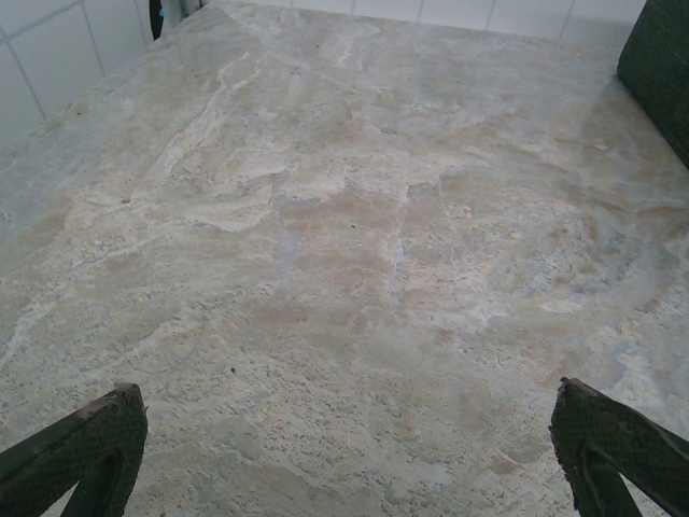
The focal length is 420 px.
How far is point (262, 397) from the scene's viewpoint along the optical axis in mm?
145

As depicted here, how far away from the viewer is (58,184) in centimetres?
22.0

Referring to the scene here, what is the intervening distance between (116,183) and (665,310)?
0.889 ft

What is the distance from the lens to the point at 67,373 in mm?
147

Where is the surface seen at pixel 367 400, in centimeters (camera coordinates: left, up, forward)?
(-0.8, -4.9, 14.7)

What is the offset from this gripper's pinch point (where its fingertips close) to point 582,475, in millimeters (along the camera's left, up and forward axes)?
(-47, -10, -12)

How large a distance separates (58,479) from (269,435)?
2.96 inches

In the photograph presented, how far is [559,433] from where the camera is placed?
93 millimetres

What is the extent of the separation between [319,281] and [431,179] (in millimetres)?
99

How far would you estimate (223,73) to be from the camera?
0.323 m

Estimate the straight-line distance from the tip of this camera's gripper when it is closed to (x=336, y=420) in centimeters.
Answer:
5.0

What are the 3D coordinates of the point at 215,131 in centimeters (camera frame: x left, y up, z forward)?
(8.0, 8.0, 26.4)

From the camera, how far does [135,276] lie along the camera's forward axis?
0.589 ft

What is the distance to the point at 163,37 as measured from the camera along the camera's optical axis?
0.368 metres

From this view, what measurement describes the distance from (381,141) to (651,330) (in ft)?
0.568

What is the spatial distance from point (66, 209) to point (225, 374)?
0.129m

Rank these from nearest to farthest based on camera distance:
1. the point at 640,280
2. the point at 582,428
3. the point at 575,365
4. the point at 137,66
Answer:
the point at 582,428, the point at 575,365, the point at 640,280, the point at 137,66

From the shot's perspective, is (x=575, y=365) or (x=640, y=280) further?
(x=640, y=280)

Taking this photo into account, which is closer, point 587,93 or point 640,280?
point 640,280

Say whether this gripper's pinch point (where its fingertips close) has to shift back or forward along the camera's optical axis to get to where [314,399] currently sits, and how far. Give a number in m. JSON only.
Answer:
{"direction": "forward", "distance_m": 0.051}

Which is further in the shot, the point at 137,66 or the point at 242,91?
the point at 137,66

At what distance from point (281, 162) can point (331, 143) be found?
36 mm

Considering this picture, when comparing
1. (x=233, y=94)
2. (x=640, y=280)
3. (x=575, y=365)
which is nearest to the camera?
(x=575, y=365)

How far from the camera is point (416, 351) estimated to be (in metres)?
0.161

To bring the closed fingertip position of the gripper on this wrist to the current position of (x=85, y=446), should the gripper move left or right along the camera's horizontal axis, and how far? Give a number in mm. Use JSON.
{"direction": "left", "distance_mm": 47}

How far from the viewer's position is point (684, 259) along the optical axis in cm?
20.5

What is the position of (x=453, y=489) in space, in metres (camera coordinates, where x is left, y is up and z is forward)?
(-0.034, -0.070, 0.128)
